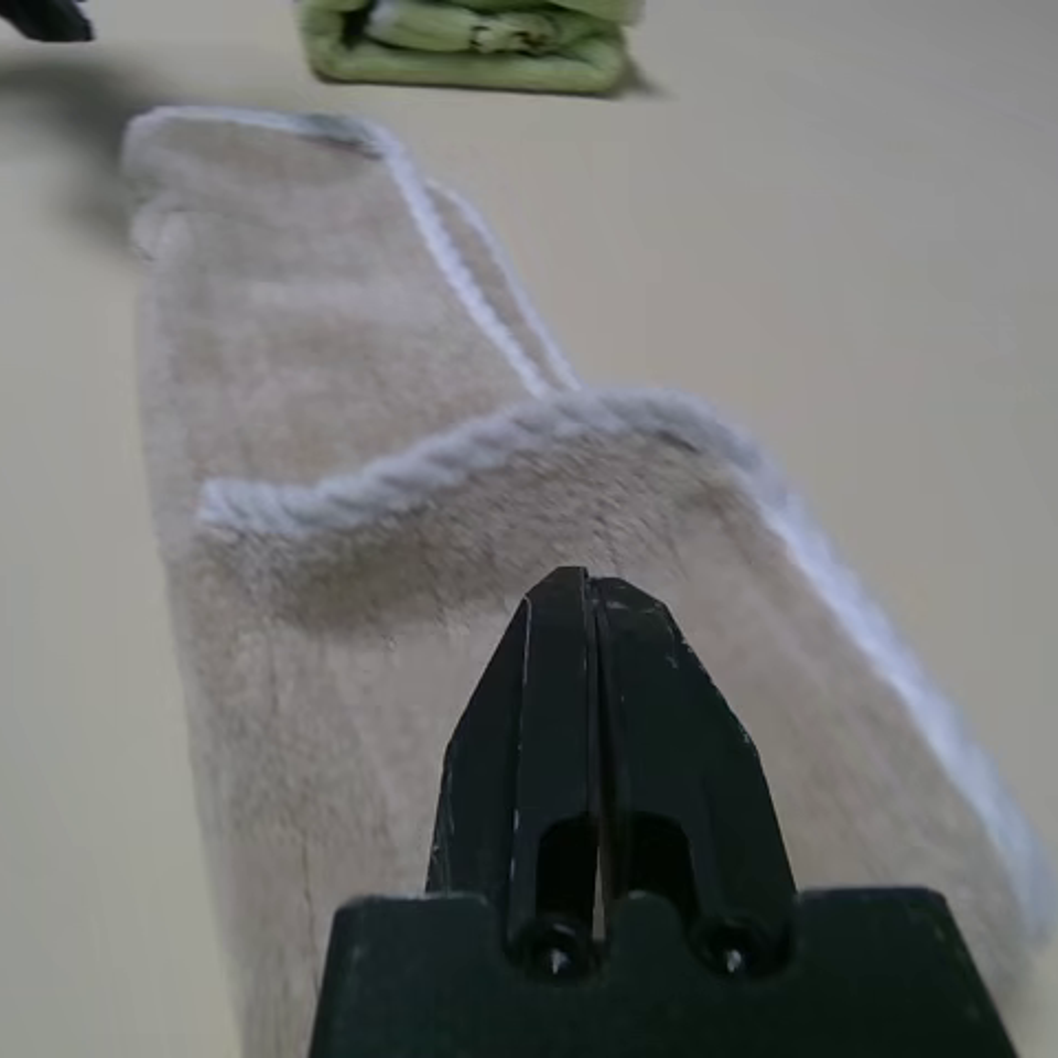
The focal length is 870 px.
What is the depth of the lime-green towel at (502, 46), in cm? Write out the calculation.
Actual span: about 16.9 cm
Endpoints: (305, 46), (624, 46)
Span in the image = 624 - 305 = 319 px
Distance = focal length * actual span / span in the image = 870 * 16.9 / 319 = 46.1 cm
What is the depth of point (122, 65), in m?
0.43
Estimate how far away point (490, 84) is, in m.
0.45
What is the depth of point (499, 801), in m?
0.08
